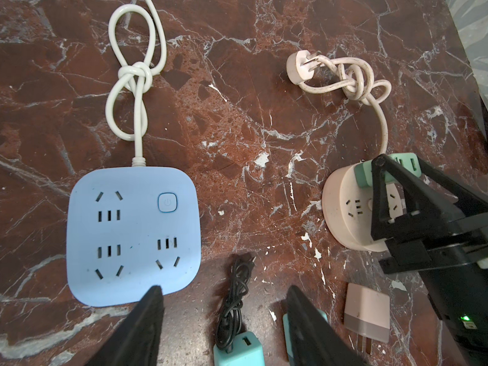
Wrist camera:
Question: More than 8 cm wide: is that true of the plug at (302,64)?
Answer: No.

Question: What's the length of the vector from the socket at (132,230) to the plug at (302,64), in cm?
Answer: Around 25.7 cm.

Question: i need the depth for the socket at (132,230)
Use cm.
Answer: Around 16.3 cm.

